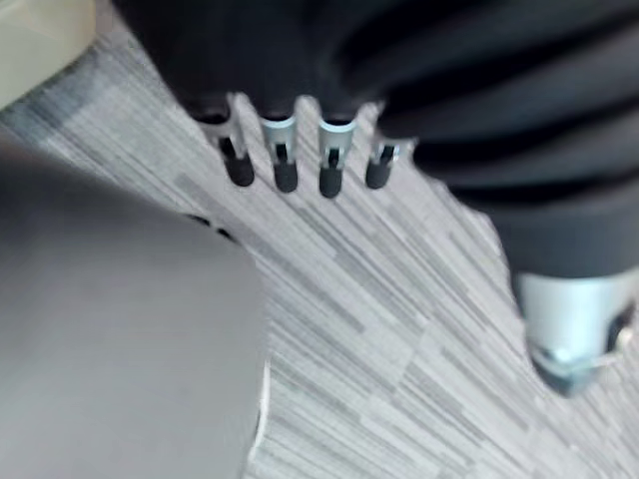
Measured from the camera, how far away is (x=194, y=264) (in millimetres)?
132

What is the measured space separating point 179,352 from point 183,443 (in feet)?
0.110

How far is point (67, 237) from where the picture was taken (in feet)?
0.312

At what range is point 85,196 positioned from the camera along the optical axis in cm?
10.9

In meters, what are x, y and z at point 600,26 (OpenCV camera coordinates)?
(0.068, -0.055, 0.074)

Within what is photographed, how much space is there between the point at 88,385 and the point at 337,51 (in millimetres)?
114

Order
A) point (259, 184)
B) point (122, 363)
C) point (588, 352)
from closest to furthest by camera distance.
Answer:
point (122, 363) → point (588, 352) → point (259, 184)

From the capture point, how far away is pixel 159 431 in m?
0.104

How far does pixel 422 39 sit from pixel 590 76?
5.1 centimetres

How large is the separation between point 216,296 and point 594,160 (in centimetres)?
15.0

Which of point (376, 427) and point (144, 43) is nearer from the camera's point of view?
point (144, 43)

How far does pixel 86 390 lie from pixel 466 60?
133 mm

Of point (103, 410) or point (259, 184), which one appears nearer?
point (103, 410)

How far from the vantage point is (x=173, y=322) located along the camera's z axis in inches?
4.51

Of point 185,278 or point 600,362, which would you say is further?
point 600,362

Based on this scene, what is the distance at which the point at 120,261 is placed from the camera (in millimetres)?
104

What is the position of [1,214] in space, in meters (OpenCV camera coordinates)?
(-0.091, -0.010, 0.083)

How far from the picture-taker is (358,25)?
0.068 meters

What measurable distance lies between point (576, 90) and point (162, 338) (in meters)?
0.152

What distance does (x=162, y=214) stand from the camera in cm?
13.4

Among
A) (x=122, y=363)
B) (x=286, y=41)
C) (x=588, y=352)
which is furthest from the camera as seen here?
(x=588, y=352)

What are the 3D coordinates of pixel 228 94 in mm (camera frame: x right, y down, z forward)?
(-28, -44, 86)

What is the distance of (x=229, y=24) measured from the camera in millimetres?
62
